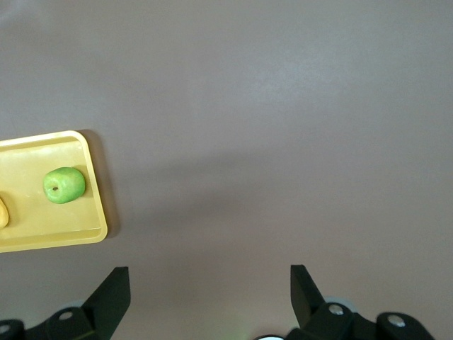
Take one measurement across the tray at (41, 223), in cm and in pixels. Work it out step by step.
Real size: about 26.2 cm
Opposite edges: (42, 135), (54, 247)
Size in pixels = sqrt((54 - 42)^2 + (247 - 135)^2) = 113 px
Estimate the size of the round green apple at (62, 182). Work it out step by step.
Real size: about 7.3 cm
Opposite edges: (58, 169), (69, 201)
Size in pixels = sqrt((69 - 58)^2 + (201 - 169)^2) = 34 px
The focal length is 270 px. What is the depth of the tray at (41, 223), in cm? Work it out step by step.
Depth = focal length * real size / size in pixels = 270 * 26.2 / 113 = 62.6 cm
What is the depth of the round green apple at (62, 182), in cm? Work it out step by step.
Depth = focal length * real size / size in pixels = 270 * 7.3 / 34 = 58.0 cm
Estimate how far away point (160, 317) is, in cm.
70.1
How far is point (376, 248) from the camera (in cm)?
61.5
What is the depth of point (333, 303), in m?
0.109
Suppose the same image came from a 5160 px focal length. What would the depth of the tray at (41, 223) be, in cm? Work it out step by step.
Depth = focal length * real size / size in pixels = 5160 * 26.2 / 113 = 1196.4 cm
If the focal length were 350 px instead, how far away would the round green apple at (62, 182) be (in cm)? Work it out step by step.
Depth = focal length * real size / size in pixels = 350 * 7.3 / 34 = 75.1 cm
